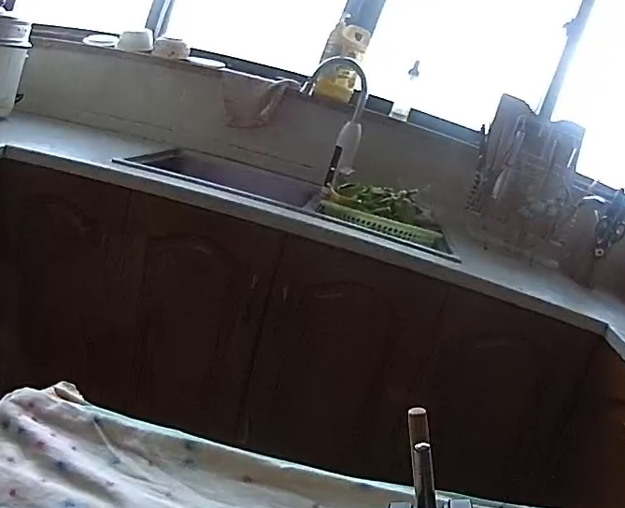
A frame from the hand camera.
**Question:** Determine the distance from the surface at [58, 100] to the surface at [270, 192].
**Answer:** 0.847 metres

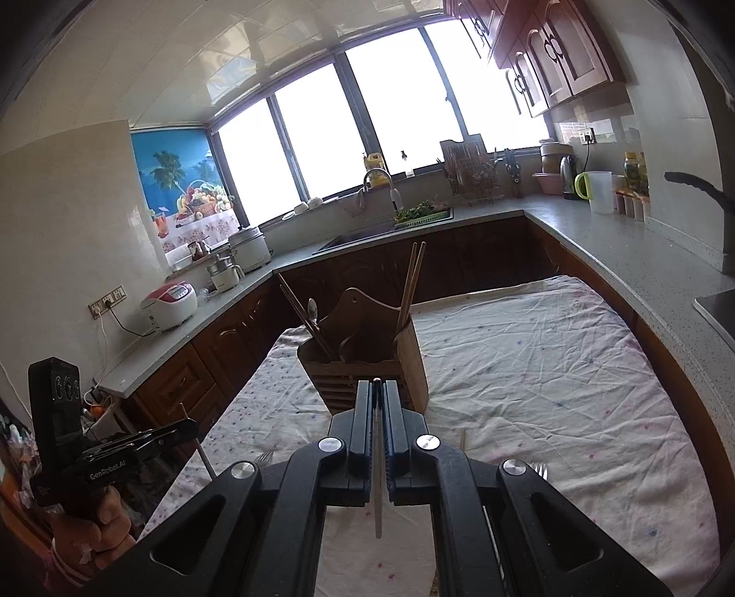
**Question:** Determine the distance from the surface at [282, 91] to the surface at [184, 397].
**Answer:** 2.313 metres

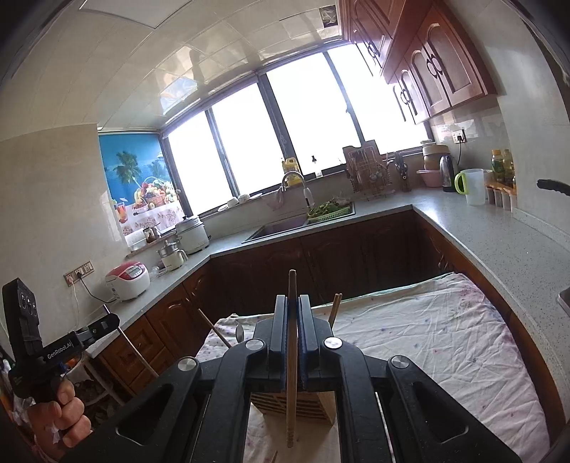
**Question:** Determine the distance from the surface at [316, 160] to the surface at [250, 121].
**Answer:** 0.806 metres

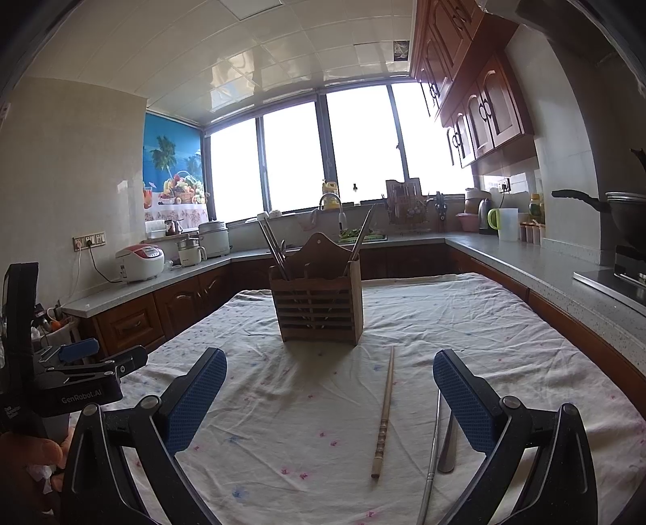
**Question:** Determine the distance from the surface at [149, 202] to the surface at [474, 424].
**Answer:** 2.260 metres

